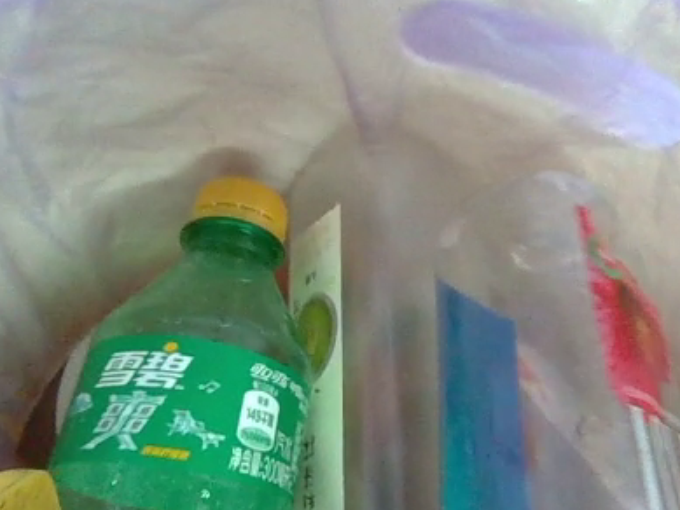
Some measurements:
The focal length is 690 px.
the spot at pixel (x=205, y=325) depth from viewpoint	7 inches
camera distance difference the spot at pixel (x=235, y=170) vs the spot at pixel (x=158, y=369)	3 inches
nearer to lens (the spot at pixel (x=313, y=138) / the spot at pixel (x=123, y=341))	the spot at pixel (x=123, y=341)
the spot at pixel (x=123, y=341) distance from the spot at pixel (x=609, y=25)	6 inches
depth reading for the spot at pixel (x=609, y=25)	7 inches
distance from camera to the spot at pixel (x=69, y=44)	7 inches
